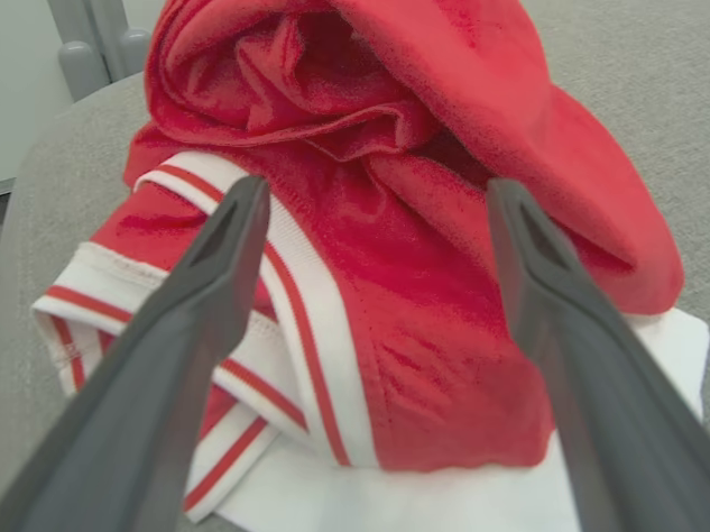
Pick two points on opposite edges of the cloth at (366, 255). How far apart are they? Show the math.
Actual size ~ 16.7 cm
Edges: (154, 38), (547, 440)
Size in pixels = sqrt((547 - 154)**2 + (440 - 38)**2) = 562 px
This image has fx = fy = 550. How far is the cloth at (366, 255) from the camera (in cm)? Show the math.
Depth = focal length * actual size / size in pixels = 550 * 16.7 / 562 = 16.3 cm
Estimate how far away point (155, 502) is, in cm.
6.1
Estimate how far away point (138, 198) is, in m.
0.168
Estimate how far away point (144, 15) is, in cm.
64.7
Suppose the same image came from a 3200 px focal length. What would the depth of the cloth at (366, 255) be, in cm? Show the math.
Depth = focal length * actual size / size in pixels = 3200 * 16.7 / 562 = 95.1 cm
